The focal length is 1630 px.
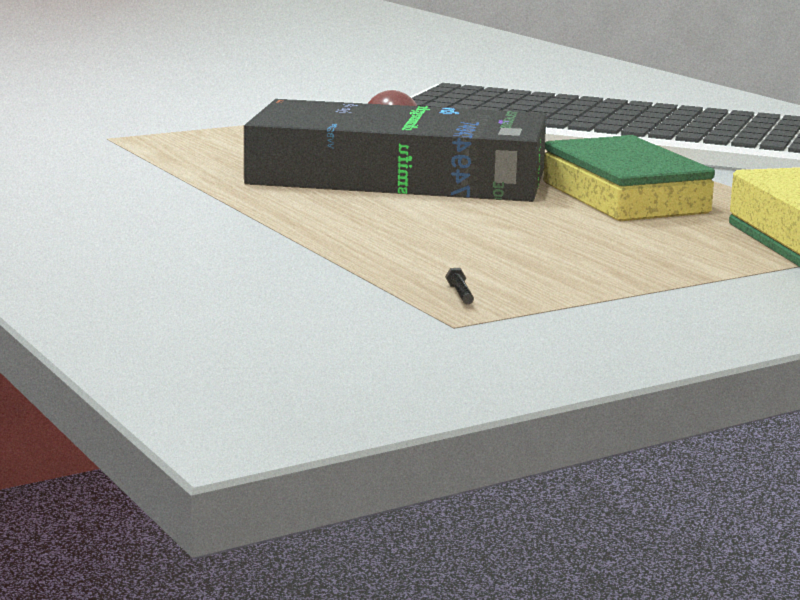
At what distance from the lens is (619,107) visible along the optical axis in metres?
1.21

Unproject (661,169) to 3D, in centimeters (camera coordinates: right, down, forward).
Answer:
(15.6, -7.8, 97.3)

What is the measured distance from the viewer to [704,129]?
1.14 meters

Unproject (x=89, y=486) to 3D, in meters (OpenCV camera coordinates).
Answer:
(-0.459, 0.276, 2.409)

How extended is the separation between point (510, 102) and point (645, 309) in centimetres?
43.1

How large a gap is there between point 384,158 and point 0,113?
1.182 ft

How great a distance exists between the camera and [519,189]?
1.00m

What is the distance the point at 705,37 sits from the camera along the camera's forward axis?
3.44 metres

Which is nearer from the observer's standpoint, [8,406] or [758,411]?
[758,411]

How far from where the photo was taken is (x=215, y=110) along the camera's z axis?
1245 millimetres

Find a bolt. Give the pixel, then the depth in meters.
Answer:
(459, 284), 0.816 meters

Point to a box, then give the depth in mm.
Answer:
[396, 149], 1004 mm

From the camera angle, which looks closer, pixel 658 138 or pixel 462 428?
pixel 462 428

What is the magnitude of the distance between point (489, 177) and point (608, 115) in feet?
0.69

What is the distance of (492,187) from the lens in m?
1.00

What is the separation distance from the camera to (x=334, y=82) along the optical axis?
1365mm

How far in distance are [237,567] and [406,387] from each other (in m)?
1.53

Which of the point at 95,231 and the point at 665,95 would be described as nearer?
the point at 95,231

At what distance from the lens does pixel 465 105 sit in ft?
3.92
